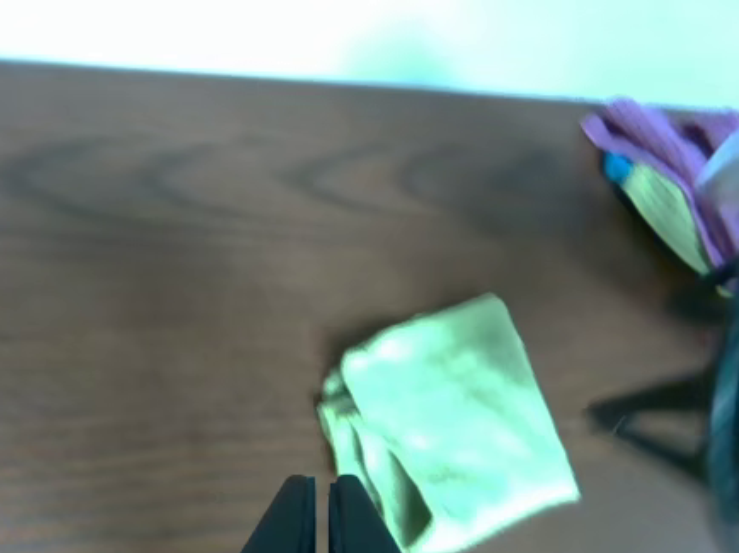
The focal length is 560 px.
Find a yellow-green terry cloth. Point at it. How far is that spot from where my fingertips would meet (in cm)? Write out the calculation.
Where the fingertips would meet: pixel (311, 502), depth ≈ 9.5 cm
Yellow-green terry cloth: pixel (436, 419), depth ≈ 33.2 cm
Ahead = object depth - fingertip depth = 33.2 - 9.5 = 23.7 cm
Right of the fingertips ≈ 7.3 cm
Down from the fingertips ≈ 3.4 cm
Distance = √(ahead² + right² + down²) = √(23.7² + 7.3² + 3.4²) = 25.0 cm
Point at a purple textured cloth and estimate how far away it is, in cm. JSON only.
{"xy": [629, 130], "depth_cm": 54.4}
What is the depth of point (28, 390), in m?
0.300
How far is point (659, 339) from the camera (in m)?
0.478
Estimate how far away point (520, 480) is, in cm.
32.1
